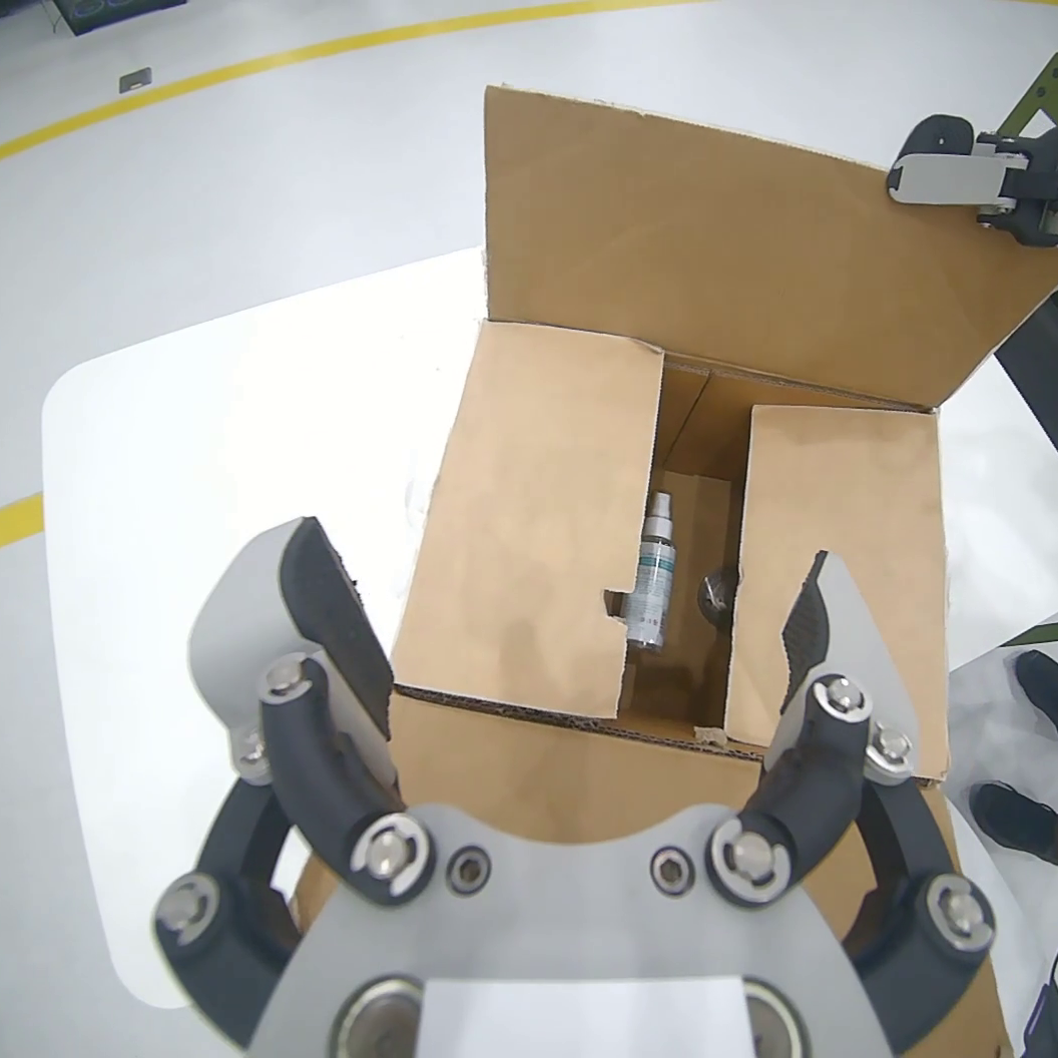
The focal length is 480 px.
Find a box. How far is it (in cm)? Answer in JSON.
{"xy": [720, 321], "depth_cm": 29.0}
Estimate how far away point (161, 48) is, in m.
1.504
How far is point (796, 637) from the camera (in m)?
0.112
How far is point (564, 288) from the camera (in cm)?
28.4
